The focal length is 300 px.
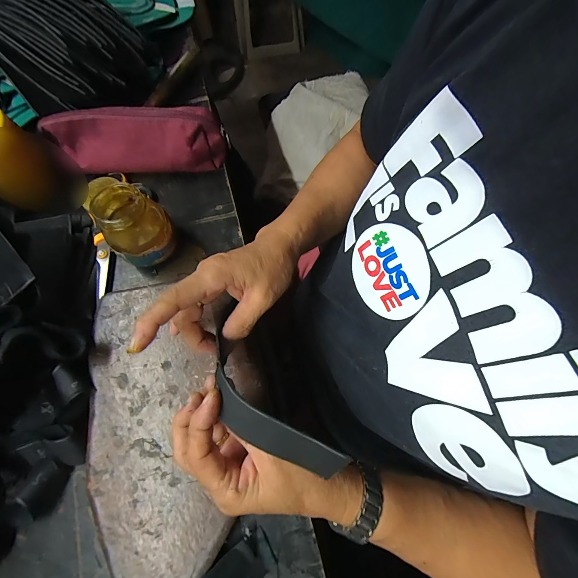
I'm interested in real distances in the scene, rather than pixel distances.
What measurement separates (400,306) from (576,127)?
0.13 meters

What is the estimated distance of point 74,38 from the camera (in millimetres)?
370

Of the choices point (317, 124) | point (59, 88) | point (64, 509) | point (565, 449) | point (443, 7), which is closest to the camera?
point (565, 449)

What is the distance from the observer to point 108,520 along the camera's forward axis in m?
0.26

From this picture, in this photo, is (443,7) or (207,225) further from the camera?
(207,225)

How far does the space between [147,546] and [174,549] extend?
23 millimetres

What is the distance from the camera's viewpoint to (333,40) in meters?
1.50

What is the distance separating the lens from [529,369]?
0.480ft

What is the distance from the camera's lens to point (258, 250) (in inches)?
10.17

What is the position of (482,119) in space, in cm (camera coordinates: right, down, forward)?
(10.4, -9.0, 16.0)

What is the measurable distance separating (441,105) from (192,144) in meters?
0.30

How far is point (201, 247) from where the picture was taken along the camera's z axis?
375 mm

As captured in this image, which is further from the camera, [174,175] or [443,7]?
[174,175]

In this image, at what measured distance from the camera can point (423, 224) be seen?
19.4 cm

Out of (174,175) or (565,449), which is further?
(174,175)

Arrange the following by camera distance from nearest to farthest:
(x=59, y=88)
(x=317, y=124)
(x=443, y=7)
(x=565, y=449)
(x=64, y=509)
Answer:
(x=565, y=449), (x=443, y=7), (x=64, y=509), (x=59, y=88), (x=317, y=124)

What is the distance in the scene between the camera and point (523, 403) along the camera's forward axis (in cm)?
14.8

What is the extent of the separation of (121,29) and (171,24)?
15.6cm

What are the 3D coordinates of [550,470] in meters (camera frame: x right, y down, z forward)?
(0.125, 0.087, 0.143)

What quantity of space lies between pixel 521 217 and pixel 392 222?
76mm

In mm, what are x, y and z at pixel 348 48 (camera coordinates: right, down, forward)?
(307, -1242, 1550)

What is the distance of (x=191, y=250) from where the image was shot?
37.3cm

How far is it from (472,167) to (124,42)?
1.543 feet
